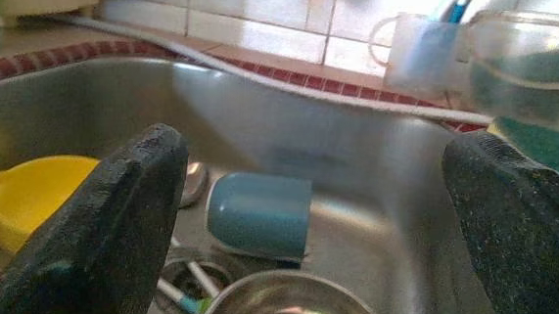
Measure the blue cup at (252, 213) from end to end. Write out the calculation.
Physical span ≈ 9.3 cm
Edges: (206, 208), (308, 221)
Apparent span = sqrt((308 - 206)^2 + (221 - 208)^2) = 103 px
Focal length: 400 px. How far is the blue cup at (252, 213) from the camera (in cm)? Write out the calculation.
Depth = focal length * physical span / apparent span = 400 * 9.3 / 103 = 36.1 cm
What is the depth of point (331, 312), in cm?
30.8
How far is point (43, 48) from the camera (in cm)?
38.1
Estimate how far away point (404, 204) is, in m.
0.399
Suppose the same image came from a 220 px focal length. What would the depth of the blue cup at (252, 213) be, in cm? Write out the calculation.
Depth = focal length * physical span / apparent span = 220 * 9.3 / 103 = 19.9 cm
